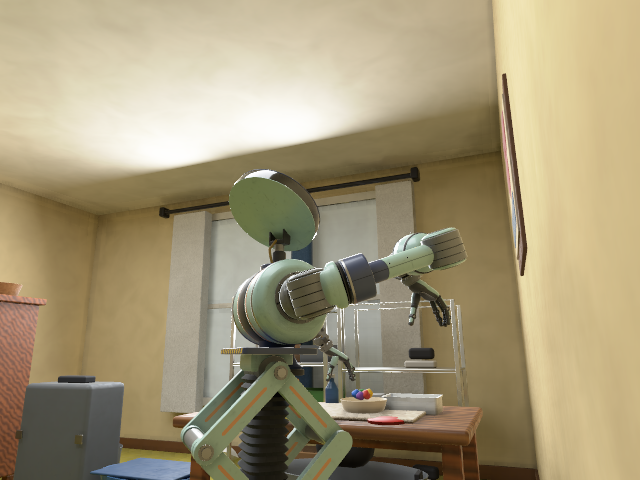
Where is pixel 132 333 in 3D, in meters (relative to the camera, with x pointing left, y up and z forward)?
(2.136, -1.065, 5.203)

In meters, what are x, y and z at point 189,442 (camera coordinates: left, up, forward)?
(0.309, -0.479, 1.080)

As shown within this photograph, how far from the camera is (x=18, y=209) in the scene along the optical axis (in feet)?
15.953

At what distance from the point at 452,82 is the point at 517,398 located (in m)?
2.457

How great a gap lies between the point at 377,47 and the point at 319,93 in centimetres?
59.2

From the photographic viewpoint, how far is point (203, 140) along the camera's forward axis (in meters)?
3.826

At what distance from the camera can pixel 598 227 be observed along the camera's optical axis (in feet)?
1.324

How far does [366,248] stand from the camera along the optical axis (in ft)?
14.211

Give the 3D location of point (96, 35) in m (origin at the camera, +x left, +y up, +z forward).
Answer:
(1.253, 1.146, 2.560)

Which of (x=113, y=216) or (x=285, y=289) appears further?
(x=113, y=216)

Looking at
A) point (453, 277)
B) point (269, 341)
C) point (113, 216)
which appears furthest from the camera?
point (113, 216)

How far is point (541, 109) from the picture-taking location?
2.395 ft

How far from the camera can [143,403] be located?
493.4cm

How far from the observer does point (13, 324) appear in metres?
3.399

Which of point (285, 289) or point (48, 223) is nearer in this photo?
point (285, 289)

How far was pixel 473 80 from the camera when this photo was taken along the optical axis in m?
3.019

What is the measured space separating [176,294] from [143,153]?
1571 millimetres

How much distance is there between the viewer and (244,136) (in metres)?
3.763

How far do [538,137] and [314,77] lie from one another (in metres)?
2.358

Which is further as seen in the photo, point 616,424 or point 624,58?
point 616,424

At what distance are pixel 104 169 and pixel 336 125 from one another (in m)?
2.359

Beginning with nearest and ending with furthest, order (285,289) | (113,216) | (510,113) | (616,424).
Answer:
(616,424)
(285,289)
(510,113)
(113,216)

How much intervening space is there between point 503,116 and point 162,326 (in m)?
4.327
